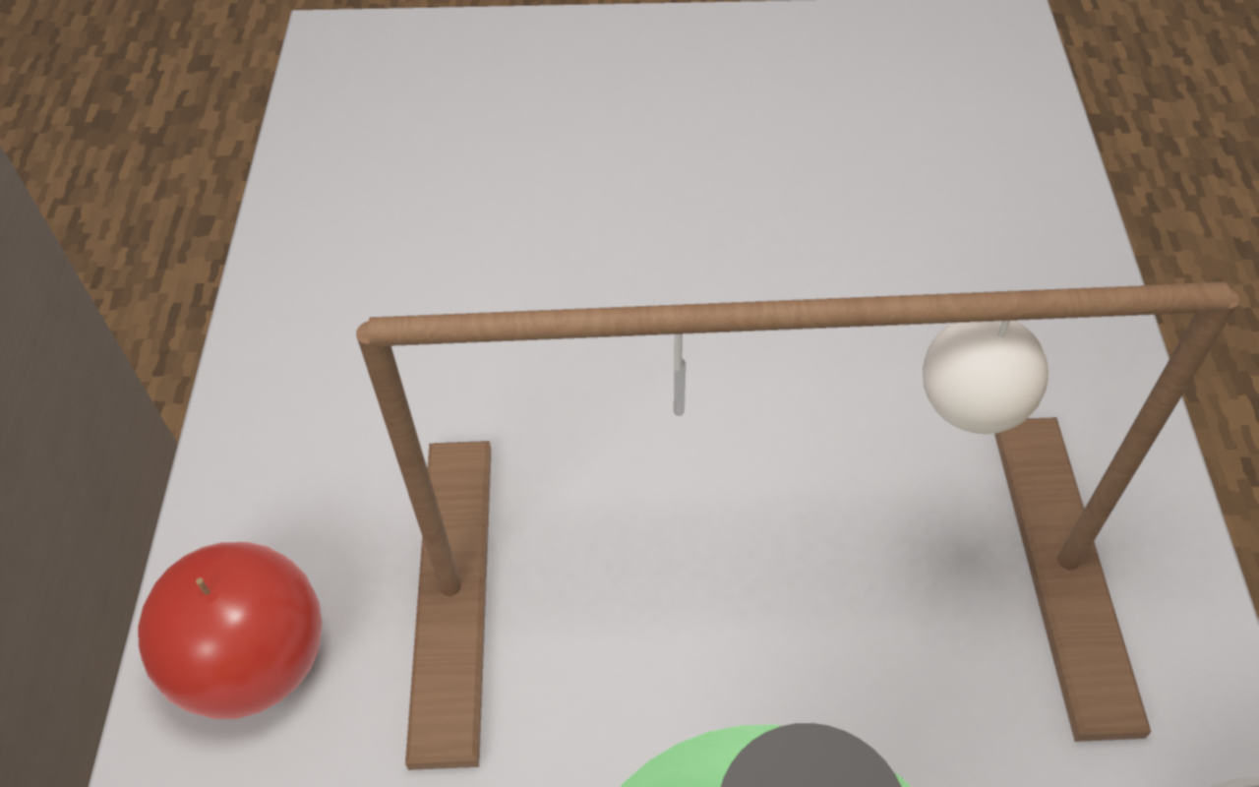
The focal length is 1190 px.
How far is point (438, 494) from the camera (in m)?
0.569
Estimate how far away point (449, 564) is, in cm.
51.6
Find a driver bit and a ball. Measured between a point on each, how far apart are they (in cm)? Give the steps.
Driver bit: pixel (680, 390), depth ~ 42.4 cm
Ball: pixel (985, 376), depth ~ 40.2 cm
Gap across the image ~ 10.2 cm
Depth gap = 42.4 - 40.2 = 2.2 cm
Total distance = sqrt(gap across the image**2 + depth gap**2) = sqrt(10.2**2 + 2.2**2) = 10.4 cm
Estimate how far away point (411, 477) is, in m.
0.456
